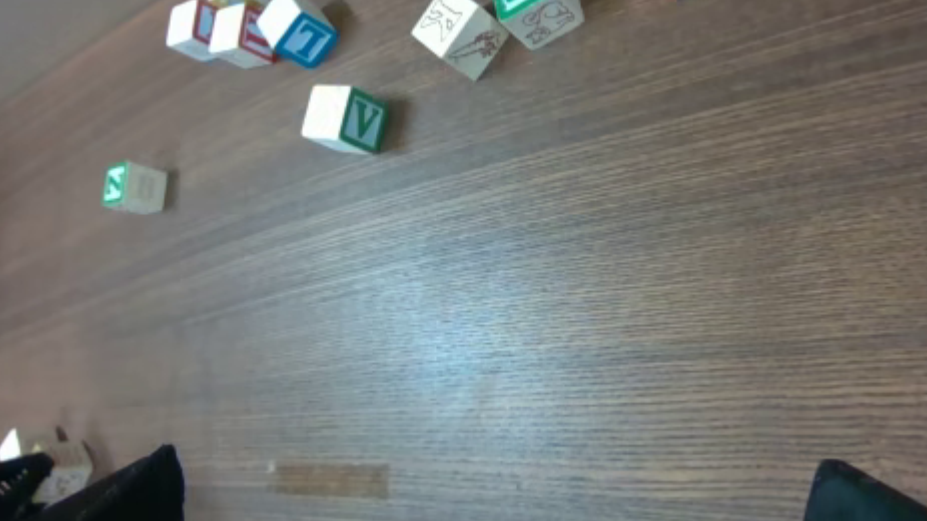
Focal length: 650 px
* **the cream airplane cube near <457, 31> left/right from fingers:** 0.7 inches left
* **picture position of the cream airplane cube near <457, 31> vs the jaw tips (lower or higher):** higher
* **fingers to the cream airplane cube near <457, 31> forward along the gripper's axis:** 9.7 inches
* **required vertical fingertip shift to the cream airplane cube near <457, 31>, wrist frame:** 1.6 inches up
